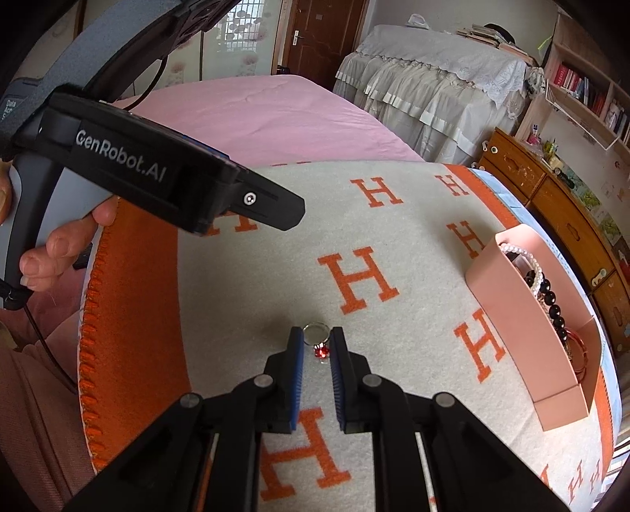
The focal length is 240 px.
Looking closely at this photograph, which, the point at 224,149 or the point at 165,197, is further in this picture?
the point at 224,149

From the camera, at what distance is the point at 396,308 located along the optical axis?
15.3 cm

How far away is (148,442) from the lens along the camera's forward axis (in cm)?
4.3

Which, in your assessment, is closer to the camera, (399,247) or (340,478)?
(340,478)

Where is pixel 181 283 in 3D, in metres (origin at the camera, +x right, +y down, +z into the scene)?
(-0.087, 0.008, 0.140)

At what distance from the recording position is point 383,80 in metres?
1.196

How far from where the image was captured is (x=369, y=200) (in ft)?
0.726

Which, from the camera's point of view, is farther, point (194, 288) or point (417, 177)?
point (417, 177)

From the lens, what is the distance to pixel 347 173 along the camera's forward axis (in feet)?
0.812

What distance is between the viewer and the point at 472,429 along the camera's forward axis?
48 millimetres

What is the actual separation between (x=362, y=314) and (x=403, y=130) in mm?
1458

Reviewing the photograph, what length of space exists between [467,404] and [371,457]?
73 mm

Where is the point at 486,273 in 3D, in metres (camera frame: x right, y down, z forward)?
(0.134, 0.001, 0.156)

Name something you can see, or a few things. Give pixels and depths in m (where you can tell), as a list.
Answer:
- red stone (321, 352): 0.125 m
- pink box (532, 335)

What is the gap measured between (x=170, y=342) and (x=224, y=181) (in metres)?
0.108

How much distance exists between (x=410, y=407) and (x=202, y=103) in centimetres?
116.3

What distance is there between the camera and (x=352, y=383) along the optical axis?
0.258 feet

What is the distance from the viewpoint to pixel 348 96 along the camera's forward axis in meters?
1.622
